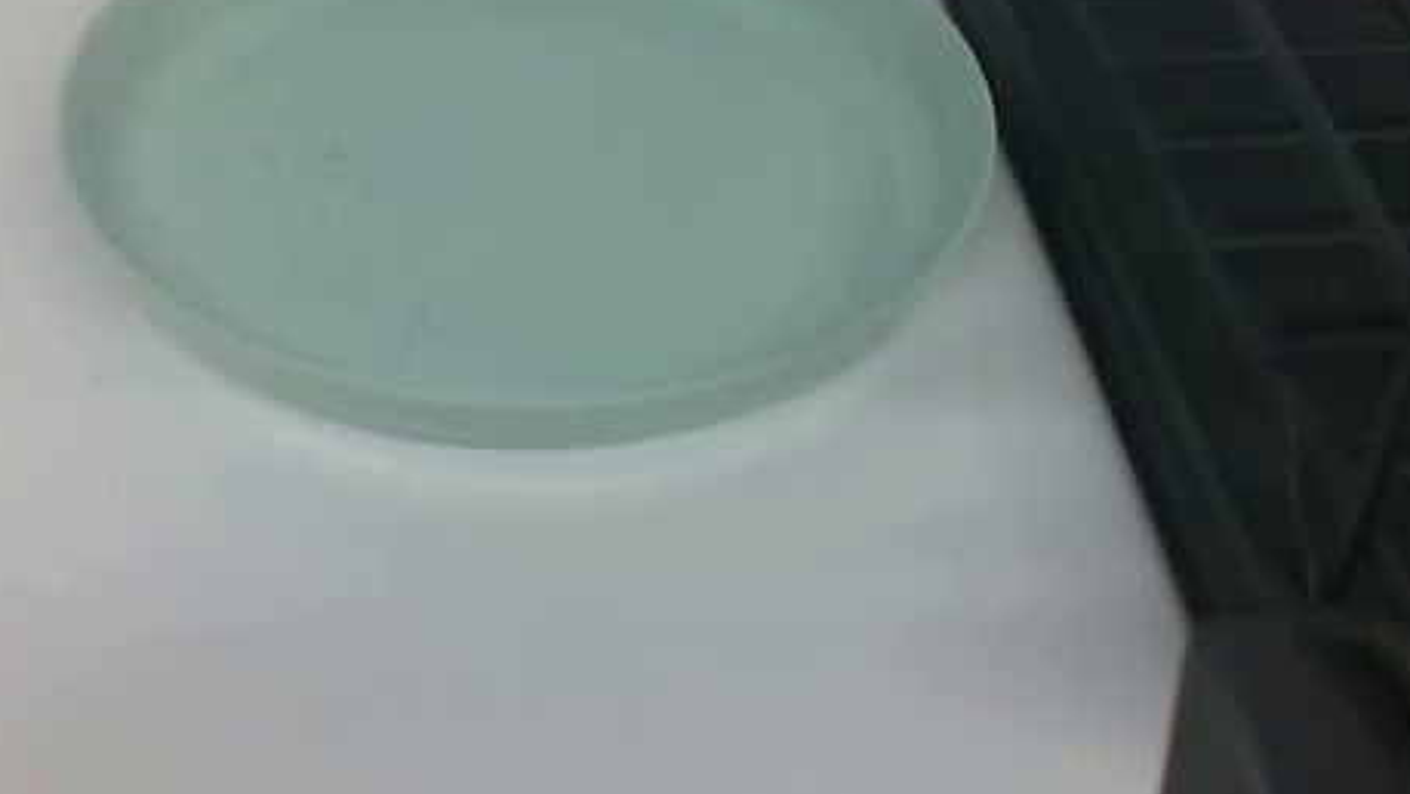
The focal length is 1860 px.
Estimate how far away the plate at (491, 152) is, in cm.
39.3
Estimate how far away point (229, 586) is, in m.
0.316
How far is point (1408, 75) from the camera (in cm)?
44.2
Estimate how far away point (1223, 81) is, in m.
0.431
